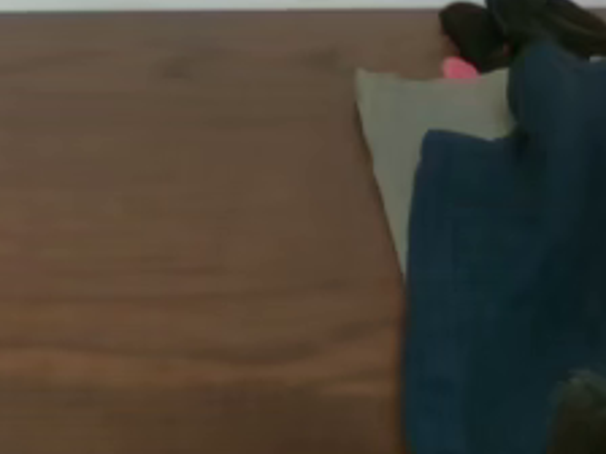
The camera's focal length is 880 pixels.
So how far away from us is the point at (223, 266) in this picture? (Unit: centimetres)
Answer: Looks like 38.3 centimetres.
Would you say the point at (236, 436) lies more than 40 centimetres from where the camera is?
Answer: No.
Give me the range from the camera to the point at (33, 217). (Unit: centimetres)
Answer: Roughly 39.5 centimetres from the viewpoint.
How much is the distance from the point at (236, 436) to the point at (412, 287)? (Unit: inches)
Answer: 4.1 inches or so.
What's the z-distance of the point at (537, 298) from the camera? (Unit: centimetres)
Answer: I'd say 36.9 centimetres.
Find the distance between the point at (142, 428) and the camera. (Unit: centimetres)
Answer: It's 30.9 centimetres away.
